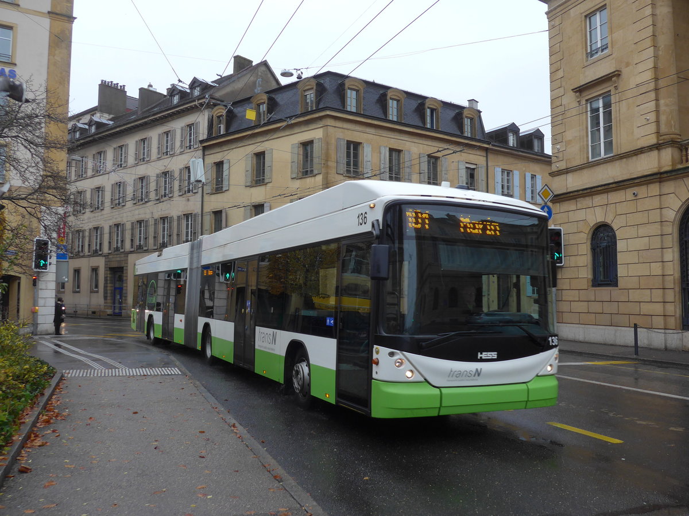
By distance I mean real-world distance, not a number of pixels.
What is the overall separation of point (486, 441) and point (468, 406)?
2.32 ft

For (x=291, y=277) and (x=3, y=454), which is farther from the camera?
(x=291, y=277)

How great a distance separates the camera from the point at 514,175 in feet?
132

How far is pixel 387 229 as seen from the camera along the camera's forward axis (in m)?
6.39

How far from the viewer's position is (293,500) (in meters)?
4.69

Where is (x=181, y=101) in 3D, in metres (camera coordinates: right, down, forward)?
(-11.06, -10.60, 41.41)

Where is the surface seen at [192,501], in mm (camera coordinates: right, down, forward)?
(-1171, 1884, 4715)

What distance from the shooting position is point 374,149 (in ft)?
110

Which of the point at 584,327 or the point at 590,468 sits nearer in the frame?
the point at 590,468

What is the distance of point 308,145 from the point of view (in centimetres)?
3300

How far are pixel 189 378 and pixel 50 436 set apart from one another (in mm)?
4685

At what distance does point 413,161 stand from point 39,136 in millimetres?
24778

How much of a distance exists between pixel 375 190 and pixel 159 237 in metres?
38.7

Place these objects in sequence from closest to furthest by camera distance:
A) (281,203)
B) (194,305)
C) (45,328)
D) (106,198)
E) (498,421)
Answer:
(498,421)
(194,305)
(45,328)
(281,203)
(106,198)

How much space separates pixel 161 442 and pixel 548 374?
4.34 meters

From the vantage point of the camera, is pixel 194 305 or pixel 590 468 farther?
pixel 194 305

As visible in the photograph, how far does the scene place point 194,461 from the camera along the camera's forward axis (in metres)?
5.81

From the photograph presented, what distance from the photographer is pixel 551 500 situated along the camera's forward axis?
15.8 ft

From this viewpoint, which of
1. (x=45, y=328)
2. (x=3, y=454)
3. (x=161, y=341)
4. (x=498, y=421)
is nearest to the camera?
(x=3, y=454)

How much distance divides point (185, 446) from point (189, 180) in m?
34.7

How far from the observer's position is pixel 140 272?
20.9 m

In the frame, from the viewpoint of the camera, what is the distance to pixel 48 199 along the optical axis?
15.4 meters

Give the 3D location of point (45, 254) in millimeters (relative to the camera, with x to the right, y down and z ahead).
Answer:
(-7797, -82, 15953)
